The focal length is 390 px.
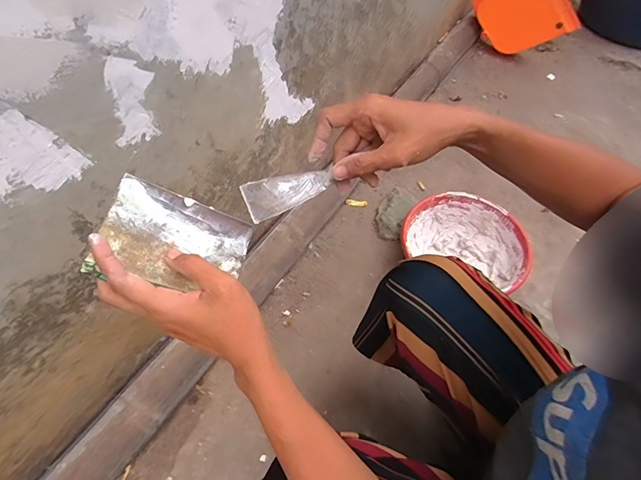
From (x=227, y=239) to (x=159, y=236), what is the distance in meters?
0.06

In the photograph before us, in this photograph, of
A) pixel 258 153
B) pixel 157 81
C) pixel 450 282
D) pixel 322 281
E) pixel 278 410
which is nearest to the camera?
pixel 278 410

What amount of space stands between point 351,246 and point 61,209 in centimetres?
60.9

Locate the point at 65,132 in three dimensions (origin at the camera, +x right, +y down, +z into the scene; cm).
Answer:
(-23.0, -9.7, 34.9)

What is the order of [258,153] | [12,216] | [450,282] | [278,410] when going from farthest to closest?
1. [258,153]
2. [450,282]
3. [12,216]
4. [278,410]

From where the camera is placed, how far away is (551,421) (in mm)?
272

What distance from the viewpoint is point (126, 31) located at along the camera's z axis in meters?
0.35

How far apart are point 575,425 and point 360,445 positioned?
0.22m

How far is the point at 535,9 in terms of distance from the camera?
3.993 ft

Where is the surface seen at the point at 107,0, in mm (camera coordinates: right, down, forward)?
(-179, -201, 325)

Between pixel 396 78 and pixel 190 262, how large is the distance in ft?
3.18

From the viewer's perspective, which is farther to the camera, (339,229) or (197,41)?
(339,229)

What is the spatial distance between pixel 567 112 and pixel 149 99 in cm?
132.7

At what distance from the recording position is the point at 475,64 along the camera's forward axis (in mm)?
1337

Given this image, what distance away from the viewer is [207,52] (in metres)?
0.44

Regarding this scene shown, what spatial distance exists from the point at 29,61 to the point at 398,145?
0.978ft

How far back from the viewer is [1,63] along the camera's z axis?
282 millimetres

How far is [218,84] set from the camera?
19.25 inches

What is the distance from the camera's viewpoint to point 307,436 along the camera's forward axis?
0.994ft

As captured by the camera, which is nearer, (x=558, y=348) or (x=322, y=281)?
(x=558, y=348)

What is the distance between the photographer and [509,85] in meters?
1.28

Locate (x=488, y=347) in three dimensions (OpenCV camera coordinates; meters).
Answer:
(0.191, 0.122, 0.440)

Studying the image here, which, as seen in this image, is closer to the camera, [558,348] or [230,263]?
[230,263]
